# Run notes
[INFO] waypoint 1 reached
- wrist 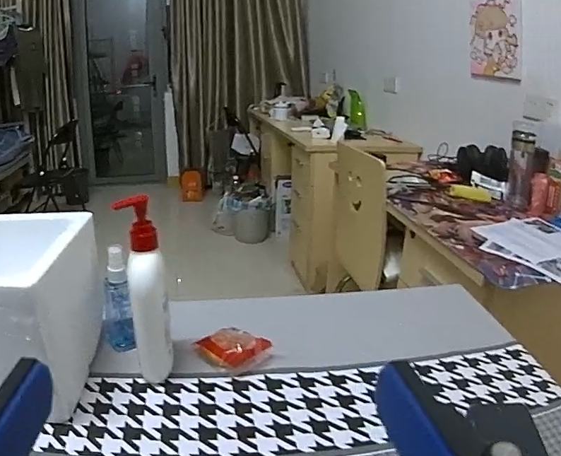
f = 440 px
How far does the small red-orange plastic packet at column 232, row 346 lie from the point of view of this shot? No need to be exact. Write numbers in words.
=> Forty-seven centimetres.
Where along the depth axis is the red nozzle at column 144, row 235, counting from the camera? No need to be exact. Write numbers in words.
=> Forty centimetres.
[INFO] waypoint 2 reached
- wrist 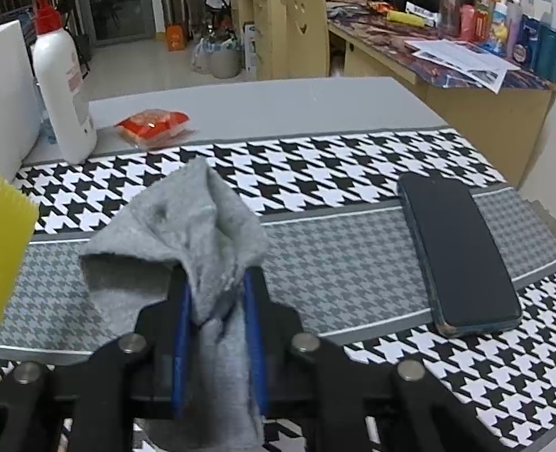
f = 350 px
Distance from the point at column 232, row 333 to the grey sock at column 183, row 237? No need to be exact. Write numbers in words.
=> Four centimetres.
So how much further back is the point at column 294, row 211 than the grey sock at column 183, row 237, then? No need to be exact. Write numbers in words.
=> Eighteen centimetres.
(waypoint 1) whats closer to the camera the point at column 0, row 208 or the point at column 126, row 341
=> The point at column 126, row 341.
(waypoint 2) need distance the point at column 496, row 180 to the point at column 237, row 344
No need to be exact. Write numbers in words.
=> Thirty-six centimetres.
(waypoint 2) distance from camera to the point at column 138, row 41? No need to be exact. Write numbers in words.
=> Three hundred twenty-seven centimetres.
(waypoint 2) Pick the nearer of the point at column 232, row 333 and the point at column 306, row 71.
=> The point at column 232, row 333.
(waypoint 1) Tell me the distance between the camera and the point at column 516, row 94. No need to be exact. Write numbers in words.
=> One hundred twenty-nine centimetres.
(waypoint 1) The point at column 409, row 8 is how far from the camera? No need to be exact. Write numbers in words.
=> One hundred ninety centimetres.
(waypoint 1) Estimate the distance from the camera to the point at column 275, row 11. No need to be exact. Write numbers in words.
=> Three hundred fifty-five centimetres.
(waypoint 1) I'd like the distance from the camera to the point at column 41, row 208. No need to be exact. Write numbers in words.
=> Three hundred ten centimetres.
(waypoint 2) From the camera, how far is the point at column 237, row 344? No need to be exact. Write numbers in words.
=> Eleven centimetres.
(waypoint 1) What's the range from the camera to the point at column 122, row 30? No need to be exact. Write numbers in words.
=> Three hundred fifty centimetres.
